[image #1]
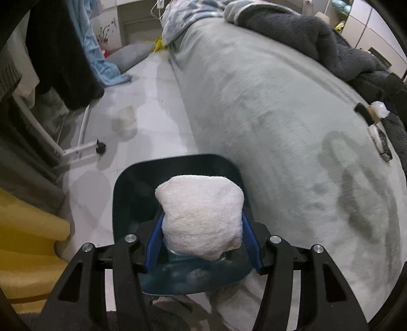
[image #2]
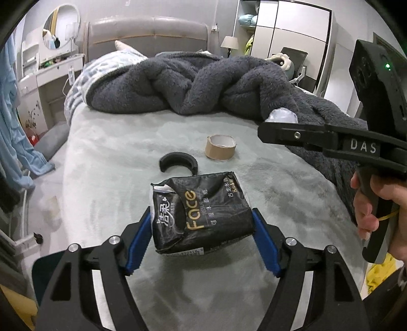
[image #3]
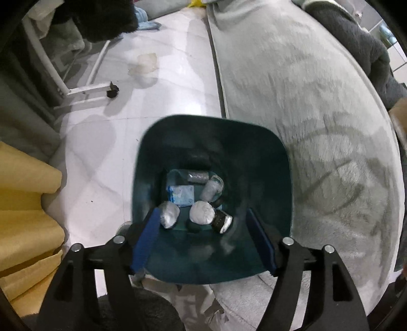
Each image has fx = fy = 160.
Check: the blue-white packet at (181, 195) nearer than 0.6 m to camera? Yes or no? yes
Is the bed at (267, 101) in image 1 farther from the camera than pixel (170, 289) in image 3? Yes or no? no
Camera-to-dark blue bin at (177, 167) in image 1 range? 0.289 m
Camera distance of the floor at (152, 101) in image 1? 0.727 m
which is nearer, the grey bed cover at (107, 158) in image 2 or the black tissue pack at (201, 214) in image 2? the black tissue pack
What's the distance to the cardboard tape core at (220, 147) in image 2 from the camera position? 0.215 m
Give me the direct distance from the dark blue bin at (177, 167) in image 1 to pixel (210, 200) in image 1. 0.197 m
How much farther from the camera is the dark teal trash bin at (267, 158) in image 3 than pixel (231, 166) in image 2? 0.041 m
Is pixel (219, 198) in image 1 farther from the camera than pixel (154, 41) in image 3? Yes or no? no
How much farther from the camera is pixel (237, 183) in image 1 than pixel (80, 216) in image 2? 0.129 m
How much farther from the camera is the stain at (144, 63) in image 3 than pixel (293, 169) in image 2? 0.285 m
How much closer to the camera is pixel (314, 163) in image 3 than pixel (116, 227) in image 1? 0.037 m
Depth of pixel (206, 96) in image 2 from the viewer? 0.329 m
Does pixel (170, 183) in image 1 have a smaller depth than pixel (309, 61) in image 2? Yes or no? yes
